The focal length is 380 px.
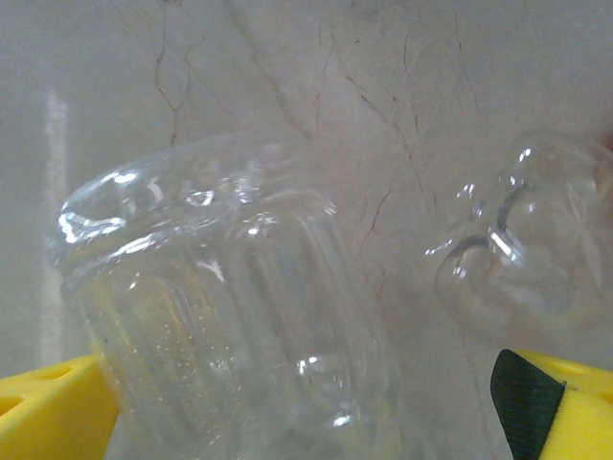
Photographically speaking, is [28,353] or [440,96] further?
[440,96]

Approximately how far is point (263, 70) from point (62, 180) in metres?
0.077

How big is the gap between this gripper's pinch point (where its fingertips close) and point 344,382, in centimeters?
4.1

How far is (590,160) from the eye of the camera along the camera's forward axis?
15.0 cm

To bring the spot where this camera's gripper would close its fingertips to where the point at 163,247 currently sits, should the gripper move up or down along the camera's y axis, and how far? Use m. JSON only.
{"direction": "up", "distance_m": 0.030}

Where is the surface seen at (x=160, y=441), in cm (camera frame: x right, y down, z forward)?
(-4.4, 6.5, 11.6)

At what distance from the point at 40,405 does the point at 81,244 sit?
0.209ft

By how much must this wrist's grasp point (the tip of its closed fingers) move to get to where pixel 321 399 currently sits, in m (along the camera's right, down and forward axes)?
(0.005, 0.021, 0.033)

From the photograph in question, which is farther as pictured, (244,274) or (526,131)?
(526,131)

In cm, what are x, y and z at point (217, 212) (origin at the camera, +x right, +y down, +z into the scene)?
(-2.8, -0.6, 12.6)

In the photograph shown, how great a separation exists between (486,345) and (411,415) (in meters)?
0.038

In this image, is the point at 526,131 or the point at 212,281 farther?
the point at 526,131

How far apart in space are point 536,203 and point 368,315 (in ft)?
0.263

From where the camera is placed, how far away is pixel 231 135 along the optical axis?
13.0cm

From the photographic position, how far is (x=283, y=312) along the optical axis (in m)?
0.127

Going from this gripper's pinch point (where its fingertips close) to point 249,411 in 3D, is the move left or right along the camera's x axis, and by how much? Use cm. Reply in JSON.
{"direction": "left", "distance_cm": 1.9}

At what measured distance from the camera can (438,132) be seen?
14.1cm

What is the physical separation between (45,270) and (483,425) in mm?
159

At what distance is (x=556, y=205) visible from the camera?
0.146m

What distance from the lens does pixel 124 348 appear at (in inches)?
4.61

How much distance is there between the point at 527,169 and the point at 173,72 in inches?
5.38

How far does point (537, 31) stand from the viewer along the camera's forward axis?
5.94 inches

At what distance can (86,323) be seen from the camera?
0.386 ft

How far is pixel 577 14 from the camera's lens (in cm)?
15.4

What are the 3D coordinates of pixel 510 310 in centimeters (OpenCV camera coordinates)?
(7.8, 3.0, 14.0)
